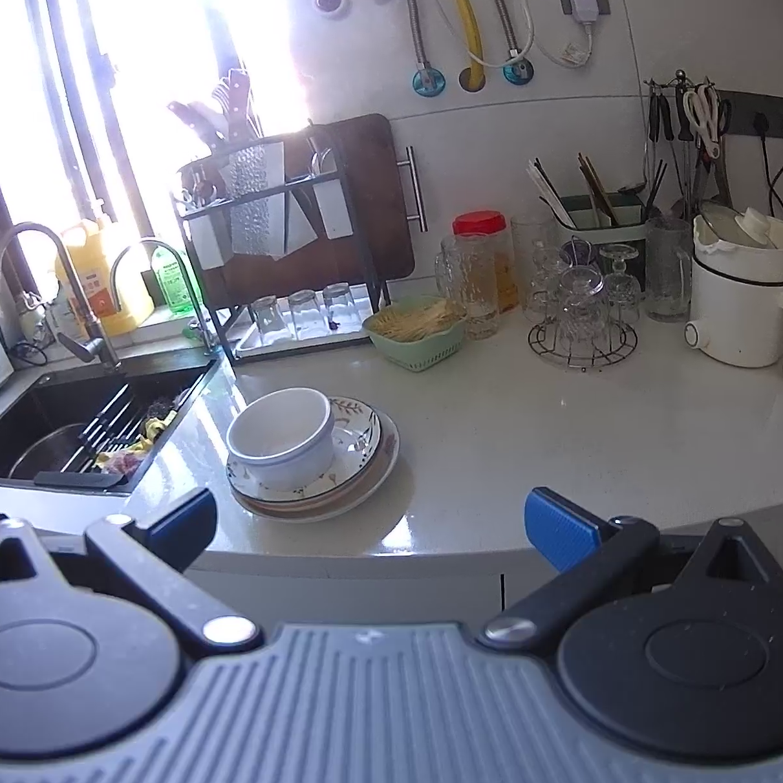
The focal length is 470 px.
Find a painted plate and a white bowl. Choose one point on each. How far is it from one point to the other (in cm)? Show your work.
Painted plate: at (358, 428), depth ≈ 55.5 cm
White bowl: at (279, 436), depth ≈ 53.8 cm
Gap across the image ≈ 9.2 cm
Depth gap = 55.5 - 53.8 = 1.7 cm
Straight-line distance = √(gap across the image² + depth gap²) = √(9.2² + 1.7²) = 9.4 cm
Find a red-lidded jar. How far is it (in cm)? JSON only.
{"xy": [487, 224], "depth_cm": 74.1}
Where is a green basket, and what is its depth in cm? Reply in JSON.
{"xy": [419, 355], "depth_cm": 67.0}
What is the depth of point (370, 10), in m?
0.631
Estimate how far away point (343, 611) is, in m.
0.493
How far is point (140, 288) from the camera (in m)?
1.101
